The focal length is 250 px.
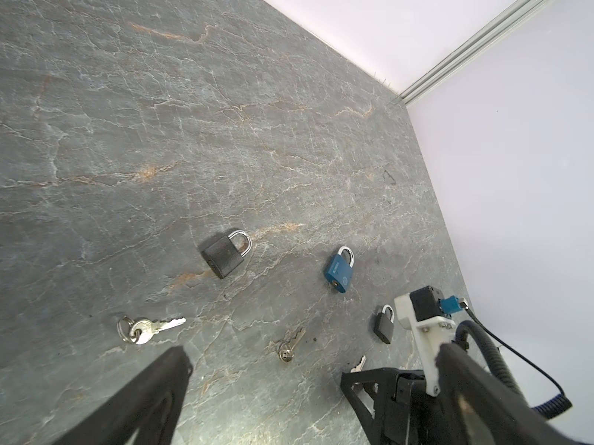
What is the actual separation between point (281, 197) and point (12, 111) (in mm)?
244

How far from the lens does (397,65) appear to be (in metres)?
0.69

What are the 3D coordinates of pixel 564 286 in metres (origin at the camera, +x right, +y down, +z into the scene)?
(0.584, 0.132, 0.521)

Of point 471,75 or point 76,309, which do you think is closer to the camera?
point 76,309

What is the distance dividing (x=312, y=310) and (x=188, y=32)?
1.203 feet

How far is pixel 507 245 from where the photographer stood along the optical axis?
0.59m

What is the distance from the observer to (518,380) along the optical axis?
0.59 meters

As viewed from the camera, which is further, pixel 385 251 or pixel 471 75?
pixel 471 75

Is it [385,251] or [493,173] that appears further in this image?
[493,173]

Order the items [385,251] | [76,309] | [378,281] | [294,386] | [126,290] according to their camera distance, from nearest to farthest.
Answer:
[76,309] → [126,290] → [294,386] → [378,281] → [385,251]

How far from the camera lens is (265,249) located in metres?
0.29

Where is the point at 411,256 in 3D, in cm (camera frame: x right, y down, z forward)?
(23.0, 6.3, 49.3)

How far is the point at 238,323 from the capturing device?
250mm

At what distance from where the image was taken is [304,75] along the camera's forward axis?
0.46 metres

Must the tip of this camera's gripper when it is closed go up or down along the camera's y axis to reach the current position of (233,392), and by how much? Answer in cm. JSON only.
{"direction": "down", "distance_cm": 9.3}

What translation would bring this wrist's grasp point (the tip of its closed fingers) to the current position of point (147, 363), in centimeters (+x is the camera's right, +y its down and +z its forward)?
(-11.9, 5.2, 10.5)

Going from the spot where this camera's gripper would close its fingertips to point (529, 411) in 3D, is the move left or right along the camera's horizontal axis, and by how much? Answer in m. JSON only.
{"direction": "right", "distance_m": 0.057}

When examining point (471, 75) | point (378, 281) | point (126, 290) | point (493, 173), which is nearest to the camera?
point (126, 290)

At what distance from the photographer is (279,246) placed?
0.31 metres

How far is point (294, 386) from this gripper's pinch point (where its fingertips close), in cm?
20.3

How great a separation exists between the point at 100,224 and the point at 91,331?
7.6cm

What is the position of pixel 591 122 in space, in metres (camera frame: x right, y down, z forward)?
(0.623, -0.198, 0.497)

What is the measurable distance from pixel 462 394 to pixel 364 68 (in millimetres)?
766

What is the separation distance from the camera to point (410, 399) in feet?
0.69

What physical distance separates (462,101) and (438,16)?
215mm

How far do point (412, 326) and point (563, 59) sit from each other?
0.71 metres

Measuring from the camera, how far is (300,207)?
1.145 feet
